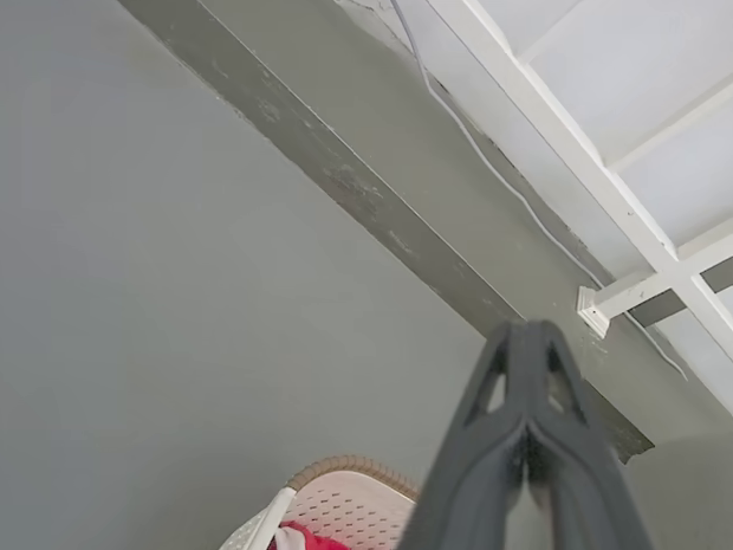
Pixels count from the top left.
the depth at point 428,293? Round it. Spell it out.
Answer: Eighty centimetres.
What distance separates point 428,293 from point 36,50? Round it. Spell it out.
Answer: Forty-nine centimetres.
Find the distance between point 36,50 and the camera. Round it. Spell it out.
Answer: Sixty-two centimetres.
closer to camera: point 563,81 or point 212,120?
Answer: Point 212,120.
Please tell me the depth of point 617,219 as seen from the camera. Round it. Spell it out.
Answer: Seventy-eight centimetres.
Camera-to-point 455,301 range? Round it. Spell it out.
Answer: Eighty centimetres.
